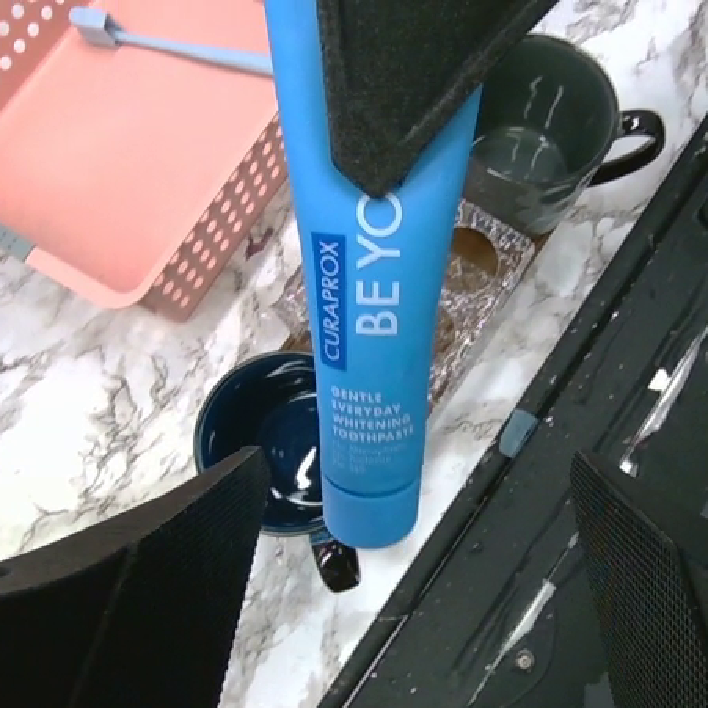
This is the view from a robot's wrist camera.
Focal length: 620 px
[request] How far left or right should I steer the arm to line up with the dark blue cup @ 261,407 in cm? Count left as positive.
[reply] 9.5
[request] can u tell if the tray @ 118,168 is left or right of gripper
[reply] left
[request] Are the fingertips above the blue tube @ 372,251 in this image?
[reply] no
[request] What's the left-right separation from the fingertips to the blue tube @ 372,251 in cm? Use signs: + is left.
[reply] 0.9
